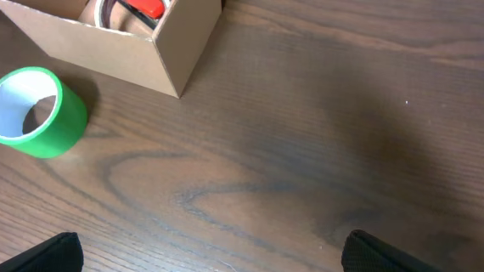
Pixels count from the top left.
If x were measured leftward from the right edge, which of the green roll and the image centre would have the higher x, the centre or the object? The object.
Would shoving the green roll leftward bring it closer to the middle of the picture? No.
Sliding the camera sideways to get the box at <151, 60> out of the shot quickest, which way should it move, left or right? Right.
